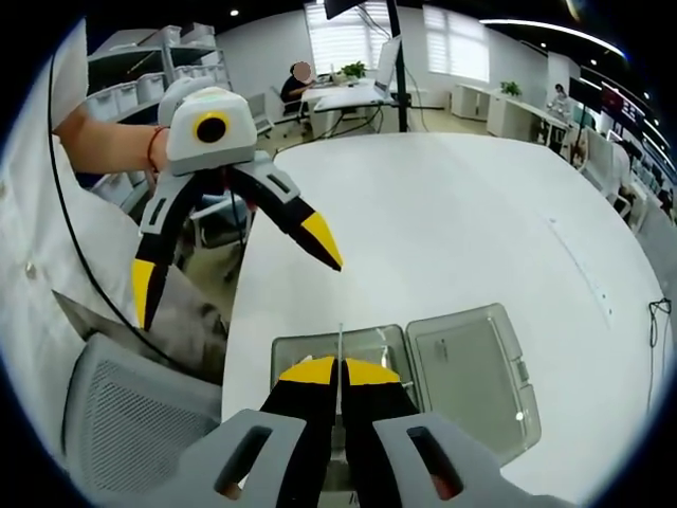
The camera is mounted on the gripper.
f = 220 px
the surface at 293,254 distance to camera - 32 cm
real distance the surface at 289,282 to the surface at 492,376 - 26 cm
nearest to cam (the surface at 289,282|the surface at 337,100) - the surface at 289,282
the surface at 492,376 depth value - 15 cm
camera range to the surface at 260,342 - 23 cm
depth of the surface at 440,413 - 14 cm
the surface at 366,85 depth value - 194 cm
